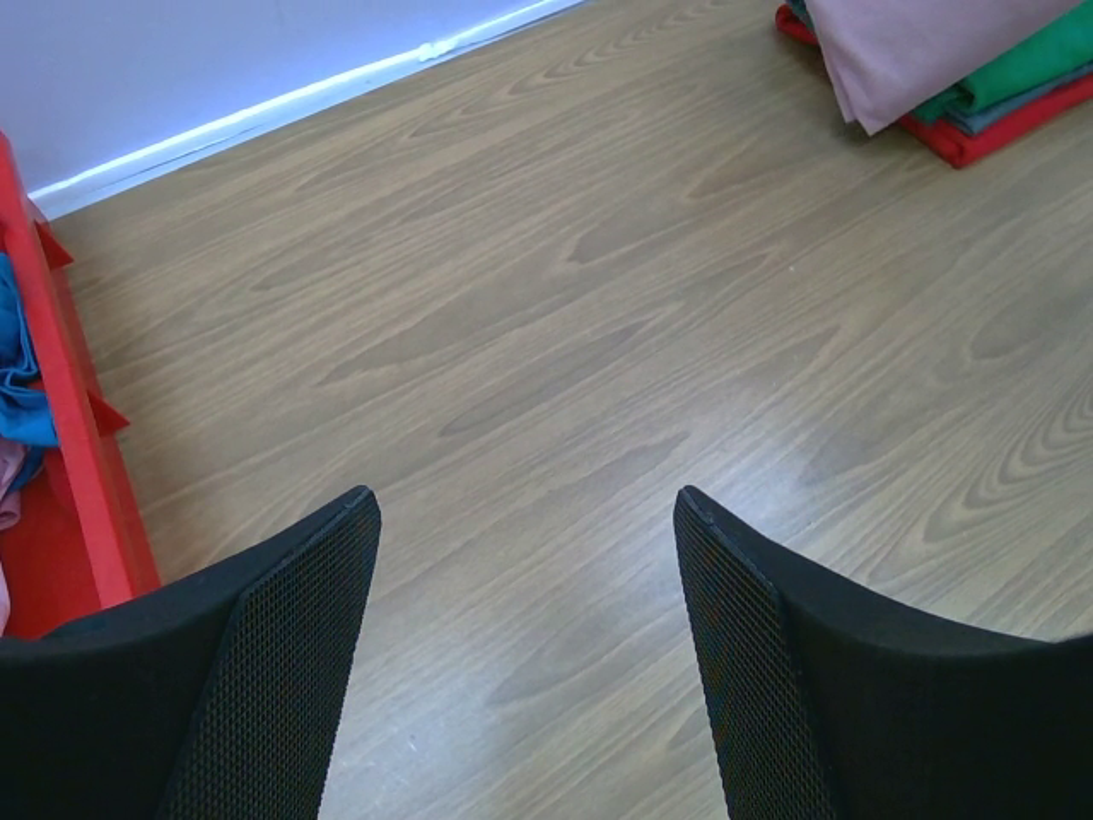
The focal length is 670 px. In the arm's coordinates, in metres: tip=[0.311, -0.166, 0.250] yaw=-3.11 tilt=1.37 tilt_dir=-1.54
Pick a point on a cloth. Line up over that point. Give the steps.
Cloth: at (24, 405)
Going straight down, the gripper lands at: (539, 662)
Gap right in the image ≈ -0.279 m
Gap up in the image ≈ 0.123 m
Image right, in the arm's axes = (cos(yaw), sin(yaw)) = (cos(-3.11), sin(-3.11)) = (-1.000, -0.032)
Image up, in the arm's axes = (-sin(yaw), cos(yaw)) = (0.032, -1.000)
Move = gap right × image right + gap up × image up = -0.279 × (-1.000, -0.032) + 0.123 × (0.032, -1.000) = (0.283, -0.114) m
Goal = tip + move = (0.311, -0.166) + (0.283, -0.114) = (0.594, -0.280) m
Distance to move = √(0.283² + (-0.114)²) = 0.305 m
Already lined up (within 0.02 m)? 0.305 ≥ 0.02, so no
